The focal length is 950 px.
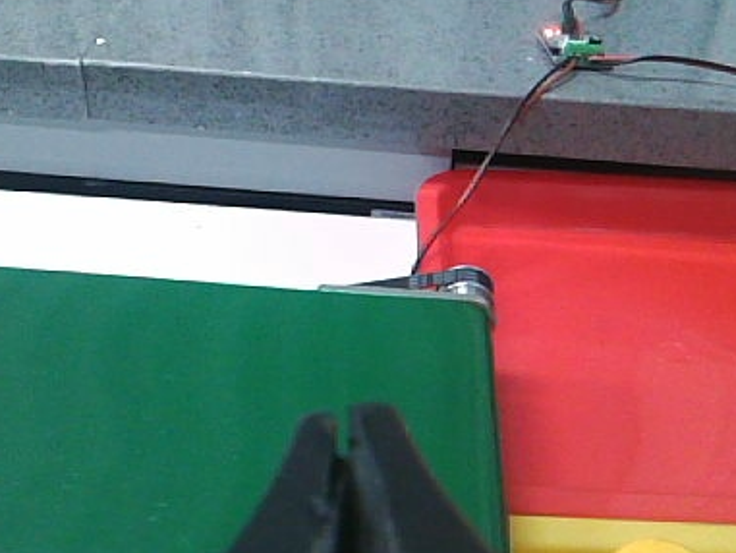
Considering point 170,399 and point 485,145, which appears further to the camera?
point 485,145

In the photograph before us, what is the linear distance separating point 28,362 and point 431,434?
16.3 centimetres

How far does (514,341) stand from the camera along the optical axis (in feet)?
1.68

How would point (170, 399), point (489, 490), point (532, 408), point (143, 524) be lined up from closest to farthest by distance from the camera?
point (143, 524)
point (489, 490)
point (170, 399)
point (532, 408)

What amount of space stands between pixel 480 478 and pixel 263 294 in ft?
0.43

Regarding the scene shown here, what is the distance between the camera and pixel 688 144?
0.55m

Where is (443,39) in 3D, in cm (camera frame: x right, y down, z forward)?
(4.7, -14.8, 59.2)

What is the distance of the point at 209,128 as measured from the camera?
0.56 meters

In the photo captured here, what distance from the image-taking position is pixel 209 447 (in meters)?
0.35

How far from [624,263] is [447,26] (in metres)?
0.19

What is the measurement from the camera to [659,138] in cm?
54.4

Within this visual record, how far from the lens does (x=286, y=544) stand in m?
0.08

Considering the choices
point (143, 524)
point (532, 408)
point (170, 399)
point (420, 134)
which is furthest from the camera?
point (420, 134)

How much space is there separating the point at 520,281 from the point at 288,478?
1.536ft

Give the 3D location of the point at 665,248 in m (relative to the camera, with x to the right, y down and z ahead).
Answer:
(0.181, -0.017, 0.586)

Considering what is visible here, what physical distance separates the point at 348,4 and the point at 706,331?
11.99 inches

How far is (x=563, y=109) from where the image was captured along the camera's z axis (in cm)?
53.7

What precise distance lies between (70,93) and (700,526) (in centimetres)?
40.0

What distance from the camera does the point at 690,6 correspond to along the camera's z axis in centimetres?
65.7

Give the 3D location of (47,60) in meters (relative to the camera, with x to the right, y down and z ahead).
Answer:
(-0.184, -0.124, 0.537)

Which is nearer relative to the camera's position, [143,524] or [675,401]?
[143,524]

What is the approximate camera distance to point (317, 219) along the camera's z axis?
59.4cm
